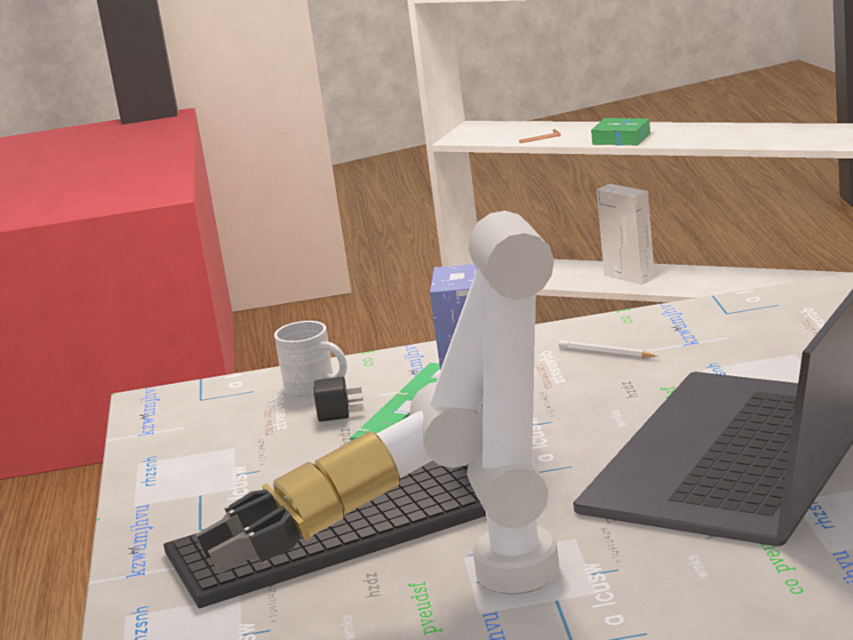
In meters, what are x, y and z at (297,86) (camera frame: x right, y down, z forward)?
(-0.300, -0.541, 3.956)

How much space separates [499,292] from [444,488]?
364mm

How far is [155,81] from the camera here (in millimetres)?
3844

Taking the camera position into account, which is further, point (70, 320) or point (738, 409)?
point (70, 320)

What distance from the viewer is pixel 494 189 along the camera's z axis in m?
4.764

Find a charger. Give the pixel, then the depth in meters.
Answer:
(335, 398), 2.036 meters

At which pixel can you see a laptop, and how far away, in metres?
(737, 449), 1.830 metres

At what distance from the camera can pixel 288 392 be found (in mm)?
2136

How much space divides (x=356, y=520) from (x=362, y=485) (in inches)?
7.19

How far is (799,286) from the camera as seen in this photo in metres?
2.254

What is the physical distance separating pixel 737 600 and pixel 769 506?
0.158 m

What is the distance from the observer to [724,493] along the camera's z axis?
5.727 feet

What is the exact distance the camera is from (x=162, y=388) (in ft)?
7.244

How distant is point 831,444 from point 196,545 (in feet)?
2.168

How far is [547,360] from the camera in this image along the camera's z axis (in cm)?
213.7

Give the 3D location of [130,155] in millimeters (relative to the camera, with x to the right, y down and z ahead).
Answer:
(-630, -351, 3629)

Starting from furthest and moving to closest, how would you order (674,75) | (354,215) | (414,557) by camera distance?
(674,75), (354,215), (414,557)

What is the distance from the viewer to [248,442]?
2027 mm

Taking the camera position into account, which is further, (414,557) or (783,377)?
(783,377)
